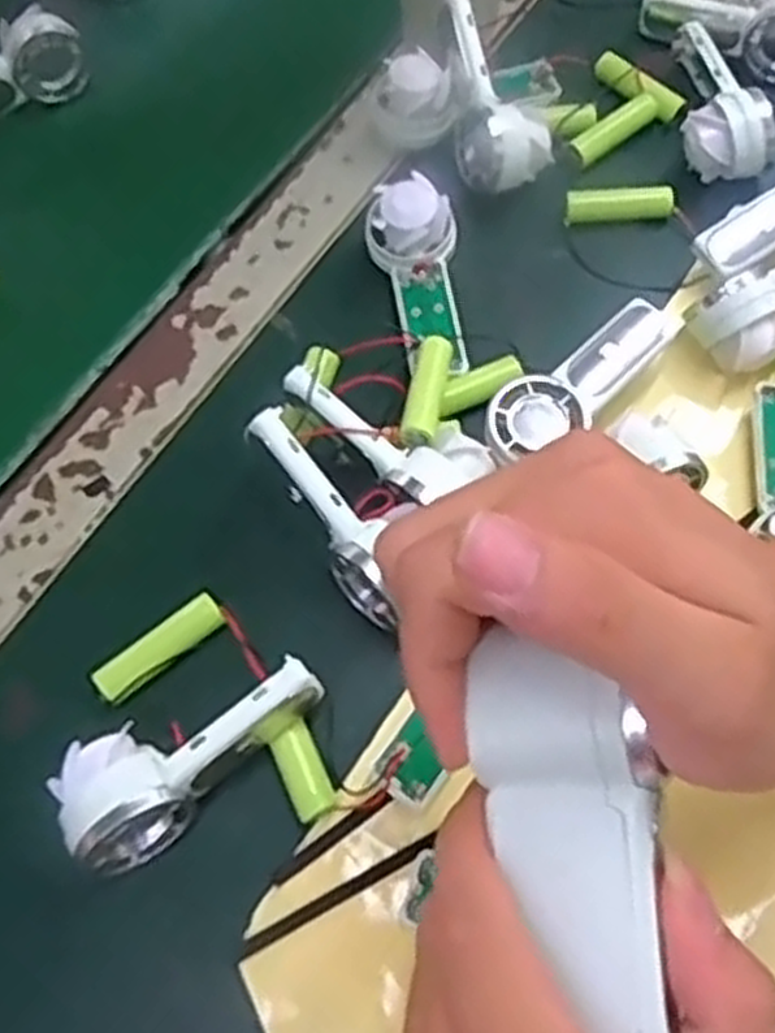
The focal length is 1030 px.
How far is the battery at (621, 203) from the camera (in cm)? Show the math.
Opposite edges: (565, 209), (676, 201)
Real size ≈ 5.2 cm
Size in the image = sqrt((676 - 565)^2 + (209 - 201)^2) = 111 px
Distance from the camera = focal length * real size / size in the image = 1030 * 5.2 / 111 = 48.3 cm
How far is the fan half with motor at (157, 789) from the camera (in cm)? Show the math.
Opposite edges: (50, 795), (323, 684)
Real size ≈ 10.1 cm
Size in the image = sqrt((323 - 50)^2 + (795 - 684)^2) = 295 px
Distance from the camera = focal length * real size / size in the image = 1030 * 10.1 / 295 = 35.3 cm
